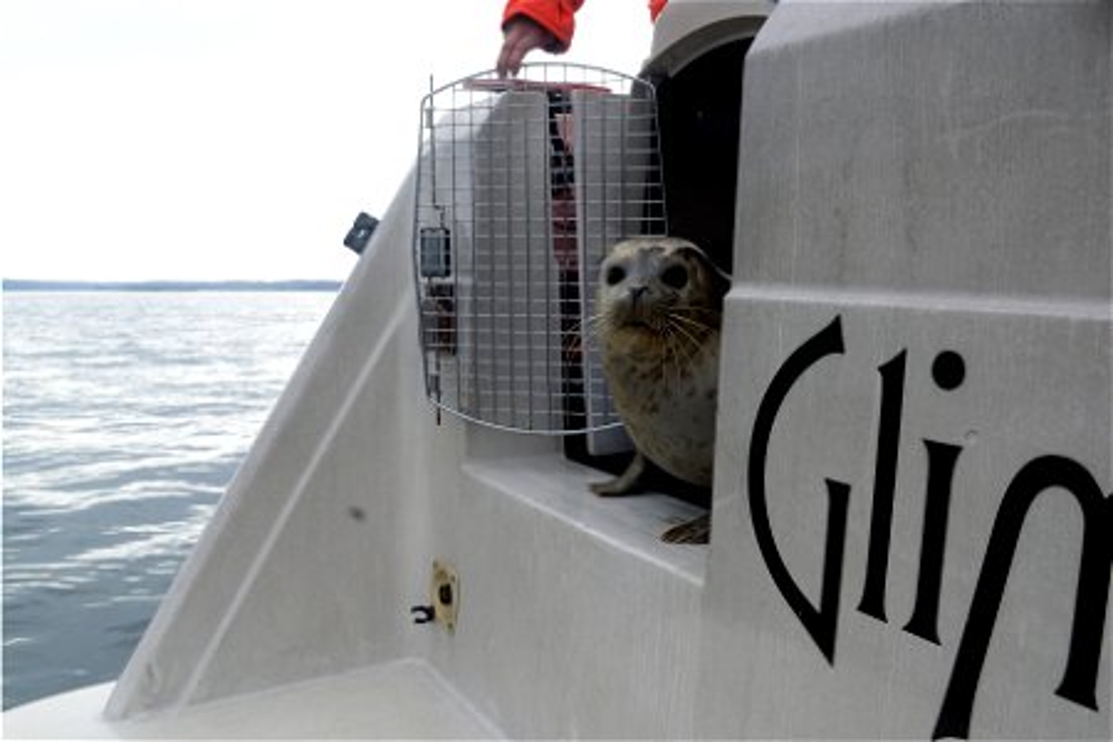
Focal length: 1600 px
Estimate the actual length of the metal latch at <441, 597>.
(1) 0.08 m
(2) 0.02 m
(3) 0.17 m
(4) 0.04 m
(1)
In this image, which is closer: the metal latch at <441, 597> or the harbor seal at <664, 362>?
(1) the harbor seal
(2) the metal latch
(1)
how wide would u say the metal latch at <441, 597> is
(1) 0.02 m
(2) 0.04 m
(2)
dist the metal latch at <441, 597> to the harbor seal at <664, 362>?
(1) 0.58 m
(2) 0.98 m
(3) 1.67 m
(4) 2.84 m
(1)
